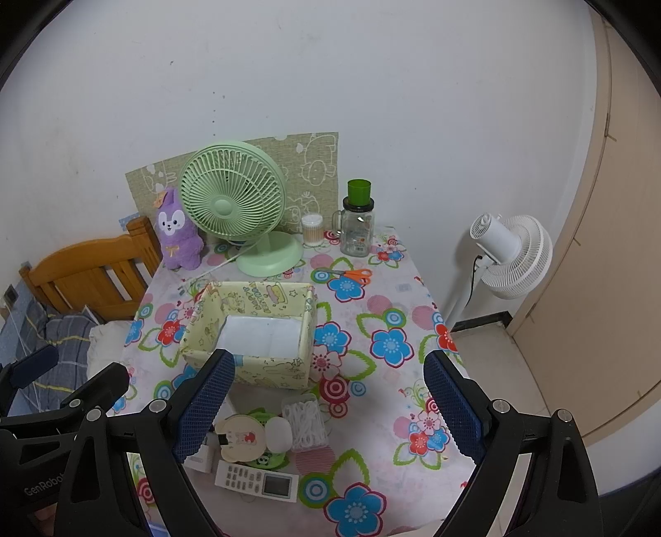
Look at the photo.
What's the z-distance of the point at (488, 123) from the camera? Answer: Around 53.3cm.
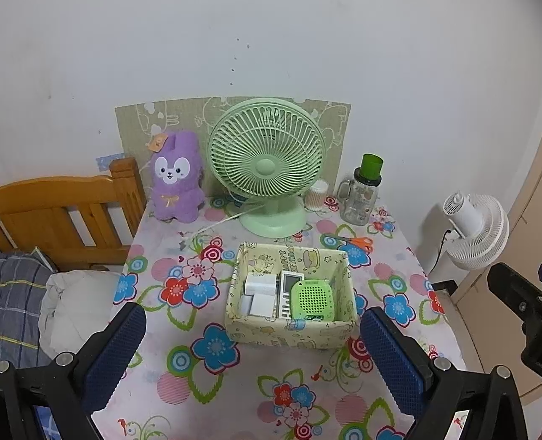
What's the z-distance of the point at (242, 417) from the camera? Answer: Around 31.0cm.
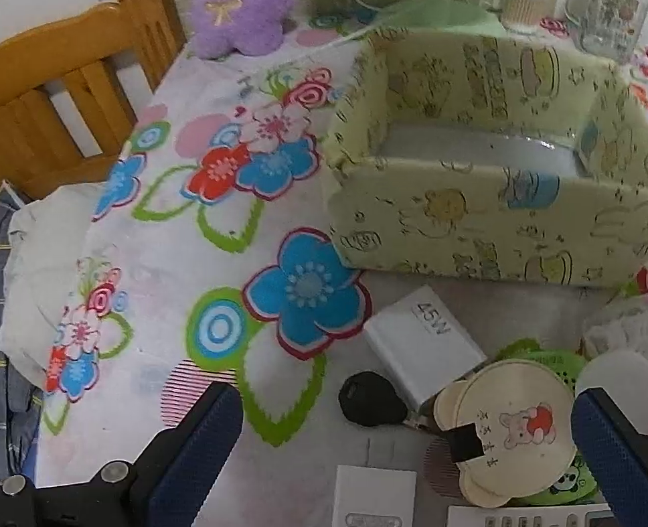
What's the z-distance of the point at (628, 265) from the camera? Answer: Around 20.2cm.
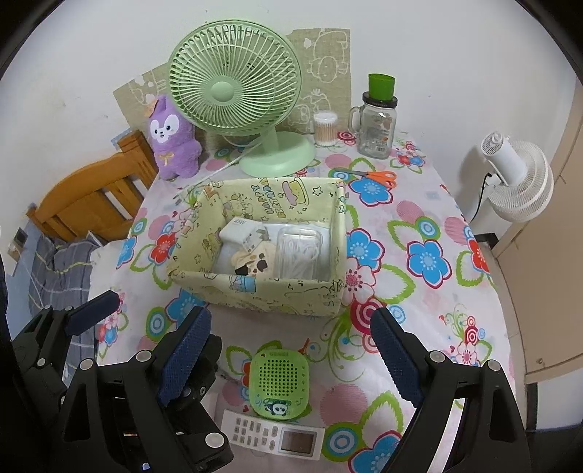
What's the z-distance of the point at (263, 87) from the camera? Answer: Around 24.8cm.
